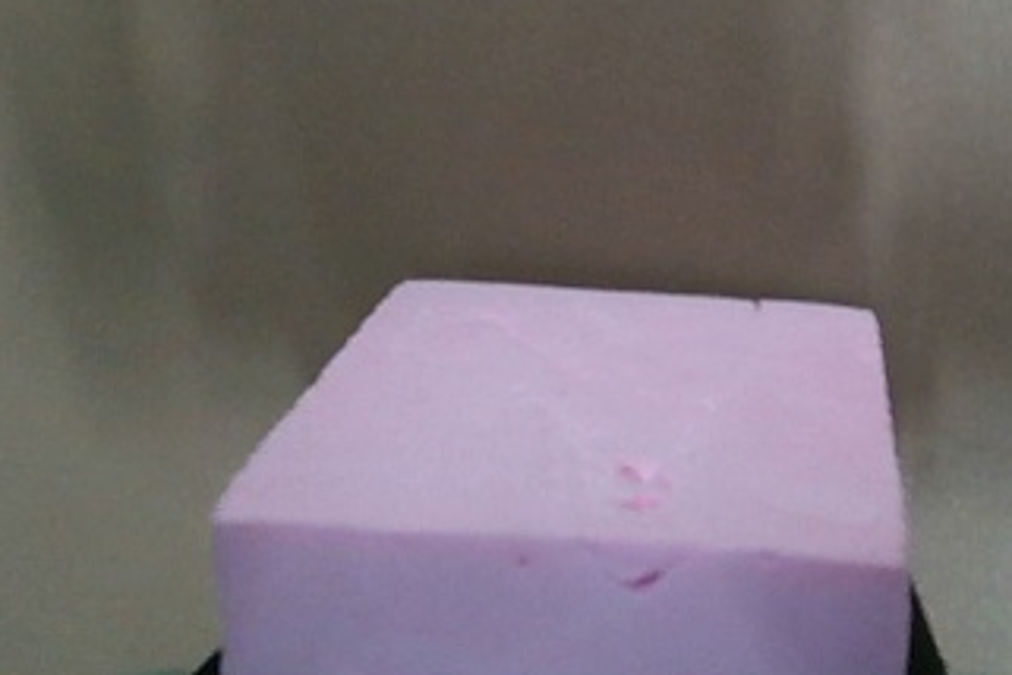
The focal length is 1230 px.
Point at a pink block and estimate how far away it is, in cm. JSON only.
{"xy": [562, 575], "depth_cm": 11.1}
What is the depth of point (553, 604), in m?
0.11
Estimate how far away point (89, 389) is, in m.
0.18
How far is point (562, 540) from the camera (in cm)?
11.1
